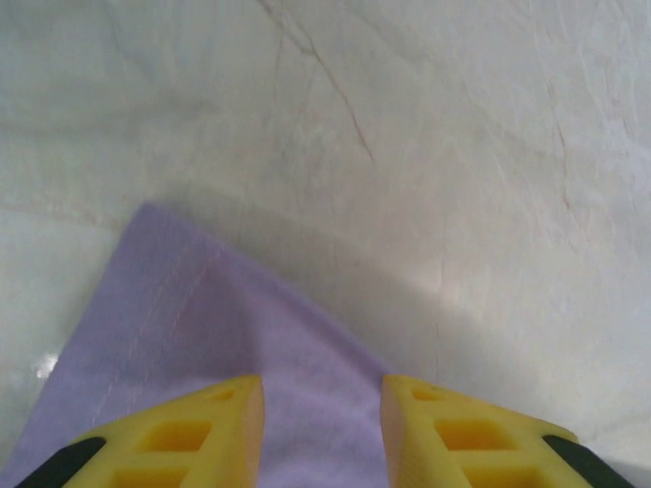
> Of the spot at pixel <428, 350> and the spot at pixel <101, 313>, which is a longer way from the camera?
spot at pixel <428, 350>
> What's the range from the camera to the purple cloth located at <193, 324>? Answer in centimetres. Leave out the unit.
10.5
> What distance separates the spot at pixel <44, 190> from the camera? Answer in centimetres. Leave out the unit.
9.0
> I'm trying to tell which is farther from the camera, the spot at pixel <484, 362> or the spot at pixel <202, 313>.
spot at pixel <484, 362>
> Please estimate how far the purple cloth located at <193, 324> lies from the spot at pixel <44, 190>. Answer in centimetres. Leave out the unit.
4.7
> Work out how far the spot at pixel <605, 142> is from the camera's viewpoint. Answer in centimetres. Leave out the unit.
11.2
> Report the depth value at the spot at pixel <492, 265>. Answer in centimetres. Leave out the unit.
11.7
